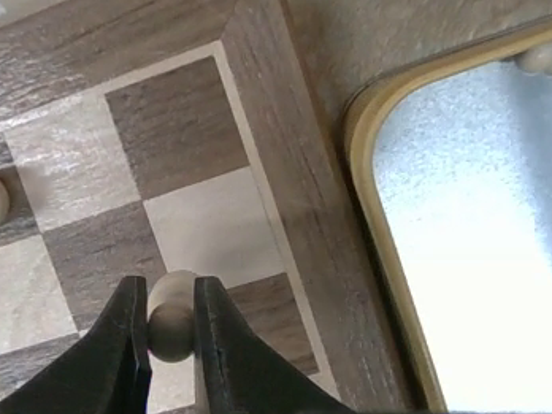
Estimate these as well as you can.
(1) Find the real distance, not the image one, between the pale pawn located at (173, 313) and the point at (64, 273). Tell me briefly.
Solution: My estimate is 2.8 in.
(2) For the pale pawn located at (173, 313) and the yellow tray located at (509, 306), which is farther from the camera? Tell me briefly.
Solution: The yellow tray is more distant.
(3) Find the depth of the point at (478, 371). Tell me briefly.
Solution: The camera is 8.3 in from the point at (478, 371).
(4) Say the depth of the point at (479, 119). Tell me briefly.
Solution: 7.9 in.
(5) Tell me how far into the scene the point at (319, 219) sits, measured from the camera. Tell me briefly.
Solution: About 7.2 in.
(6) Range to the point at (425, 113)? Tell me briefly.
Solution: That's 7.9 in.
(7) Next: the point at (379, 95) or the point at (348, 75), which is closer to the camera? Tell me briefly.
Solution: It's the point at (379, 95).
(8) How far from the camera would you say the point at (64, 273) is? Tell me briefly.
Solution: Roughly 7.4 in from the viewpoint.
